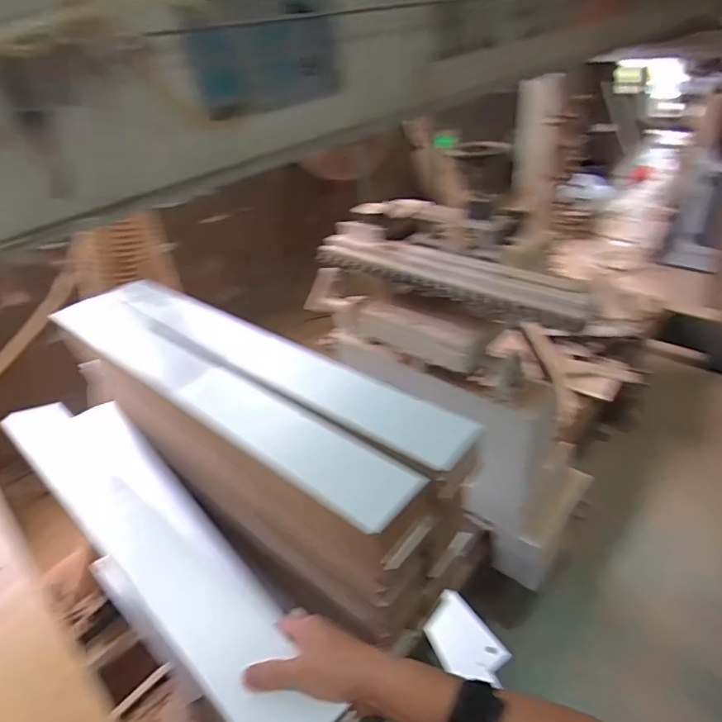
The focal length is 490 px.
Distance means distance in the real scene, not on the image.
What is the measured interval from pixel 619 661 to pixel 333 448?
1252 mm

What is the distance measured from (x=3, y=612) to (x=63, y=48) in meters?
0.600

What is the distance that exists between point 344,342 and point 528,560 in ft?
2.513

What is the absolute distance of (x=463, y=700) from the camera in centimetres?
38.1

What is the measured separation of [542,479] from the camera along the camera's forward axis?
4.266ft

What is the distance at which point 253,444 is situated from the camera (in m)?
0.567

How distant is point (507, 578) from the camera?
1360 millimetres

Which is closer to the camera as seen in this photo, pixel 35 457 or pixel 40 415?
pixel 35 457

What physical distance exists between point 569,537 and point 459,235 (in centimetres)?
87.9

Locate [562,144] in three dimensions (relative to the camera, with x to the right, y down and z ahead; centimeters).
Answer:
(82.1, -88.1, 197.6)

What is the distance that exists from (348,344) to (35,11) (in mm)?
1000

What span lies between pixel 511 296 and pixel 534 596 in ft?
2.892

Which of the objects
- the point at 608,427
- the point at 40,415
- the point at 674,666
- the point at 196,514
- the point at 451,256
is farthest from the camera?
the point at 608,427

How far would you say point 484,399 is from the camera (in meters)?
1.081

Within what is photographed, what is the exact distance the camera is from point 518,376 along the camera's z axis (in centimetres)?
103.3

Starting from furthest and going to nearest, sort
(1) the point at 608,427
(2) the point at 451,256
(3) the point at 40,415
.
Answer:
(1) the point at 608,427 → (2) the point at 451,256 → (3) the point at 40,415

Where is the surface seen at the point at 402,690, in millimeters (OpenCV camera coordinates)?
(35, 274, 405)

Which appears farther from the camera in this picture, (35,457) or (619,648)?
(619,648)

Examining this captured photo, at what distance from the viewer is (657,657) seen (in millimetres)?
1259

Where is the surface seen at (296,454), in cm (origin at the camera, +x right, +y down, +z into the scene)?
(-7.3, 10.5, 54.6)

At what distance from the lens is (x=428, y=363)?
112.5 centimetres

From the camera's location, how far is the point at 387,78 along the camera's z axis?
0.737m

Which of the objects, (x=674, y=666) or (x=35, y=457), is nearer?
(x=35, y=457)
